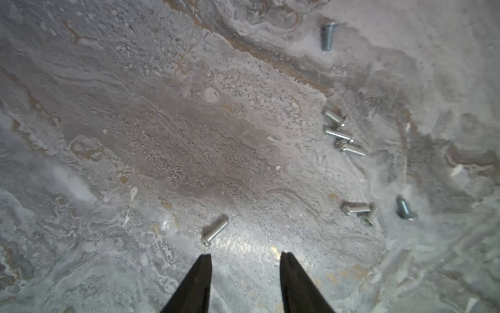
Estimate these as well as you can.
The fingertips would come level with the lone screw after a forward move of 2.1 in.
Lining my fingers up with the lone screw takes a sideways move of 5.4 in right.
